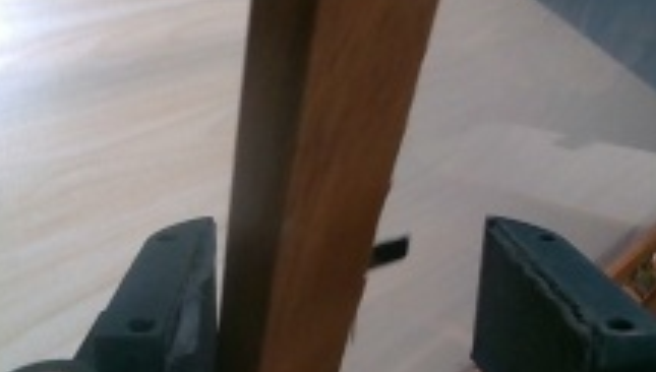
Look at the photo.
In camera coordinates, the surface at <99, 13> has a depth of 351 mm.
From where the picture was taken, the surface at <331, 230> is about 72 mm away.
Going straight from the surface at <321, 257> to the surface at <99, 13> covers 318 mm.
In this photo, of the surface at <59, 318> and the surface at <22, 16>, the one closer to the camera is the surface at <59, 318>.
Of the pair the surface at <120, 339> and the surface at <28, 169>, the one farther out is the surface at <28, 169>.
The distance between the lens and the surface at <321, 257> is 74 mm.
